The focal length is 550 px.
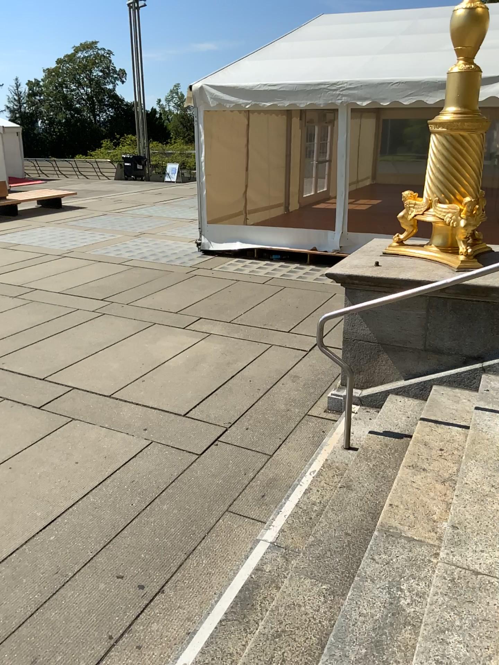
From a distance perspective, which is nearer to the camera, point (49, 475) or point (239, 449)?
point (49, 475)

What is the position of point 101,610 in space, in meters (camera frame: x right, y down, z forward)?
(-0.68, 1.32, 2.56)

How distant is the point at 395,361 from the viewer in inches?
161

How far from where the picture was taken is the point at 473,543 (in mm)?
2170

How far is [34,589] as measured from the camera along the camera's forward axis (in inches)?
106

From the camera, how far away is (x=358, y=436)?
12.2ft

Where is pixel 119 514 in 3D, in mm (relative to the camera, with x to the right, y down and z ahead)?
(-748, 1099, 3207)

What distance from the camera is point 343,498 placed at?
2.91 m

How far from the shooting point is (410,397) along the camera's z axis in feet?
13.1

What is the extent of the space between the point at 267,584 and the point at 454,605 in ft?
2.92

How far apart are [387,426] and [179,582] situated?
170cm

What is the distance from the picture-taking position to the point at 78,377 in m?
4.87

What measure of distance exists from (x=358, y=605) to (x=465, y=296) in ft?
7.64

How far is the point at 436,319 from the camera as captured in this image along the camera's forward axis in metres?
3.87

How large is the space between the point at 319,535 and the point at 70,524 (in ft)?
4.64

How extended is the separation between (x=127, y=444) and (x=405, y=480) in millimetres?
1982

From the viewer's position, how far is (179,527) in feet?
10.2

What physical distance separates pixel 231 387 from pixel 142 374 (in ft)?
2.68

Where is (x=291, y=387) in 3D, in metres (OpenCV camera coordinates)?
(0.37, 0.53, 4.74)
